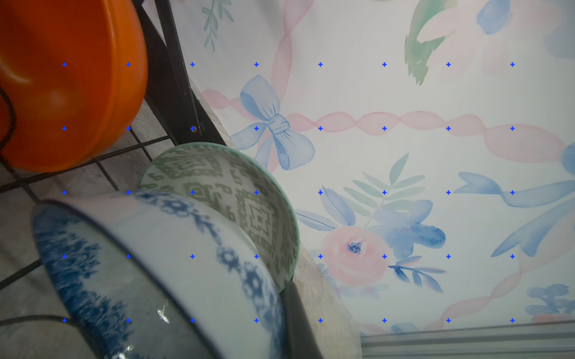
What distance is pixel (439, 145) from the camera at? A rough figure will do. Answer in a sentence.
In camera coordinates, pixel (439, 145) has a depth of 269 mm.

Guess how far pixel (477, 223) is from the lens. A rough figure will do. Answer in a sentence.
The z-distance from the camera to pixel (477, 223) is 301 mm.

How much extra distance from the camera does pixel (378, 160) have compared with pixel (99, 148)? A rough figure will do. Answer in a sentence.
Relative to pixel (99, 148), pixel (378, 160) is further back by 199 mm.

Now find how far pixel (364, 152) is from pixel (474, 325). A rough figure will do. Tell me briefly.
Straight-line distance, pixel (474, 325) to pixel (364, 152): 399 mm.

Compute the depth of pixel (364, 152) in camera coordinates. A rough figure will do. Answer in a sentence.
Looking through the camera, pixel (364, 152) is about 295 mm away.

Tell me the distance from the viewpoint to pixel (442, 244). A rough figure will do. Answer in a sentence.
The camera is separated from pixel (442, 244) by 329 mm.

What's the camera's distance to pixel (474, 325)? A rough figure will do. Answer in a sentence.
The range from the camera to pixel (474, 325) is 382 mm.

